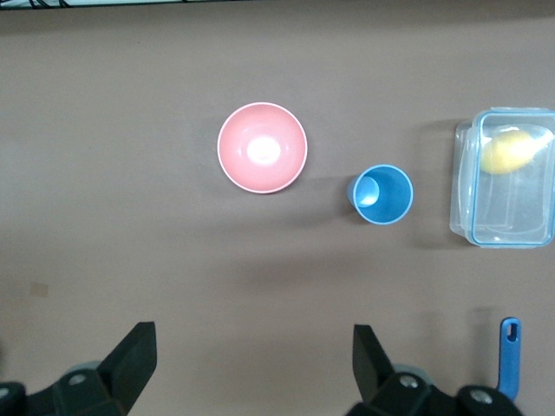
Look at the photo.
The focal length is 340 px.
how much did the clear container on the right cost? i can't tell its price from a photo.
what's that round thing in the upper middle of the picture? it's a pink bowl.
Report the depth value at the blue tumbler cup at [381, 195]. 55.3 centimeters
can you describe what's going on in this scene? a pink bowl, a blue cup and a clear container with something yellow in it are sitting on a plain greyish-beige surface. black gripper parts show along the bottom edge, and a blue handle with a hole in its end sticks up near the bottom right.
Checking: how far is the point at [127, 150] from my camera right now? 55.7 centimeters
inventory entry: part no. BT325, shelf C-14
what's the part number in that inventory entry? the part number is BT325.
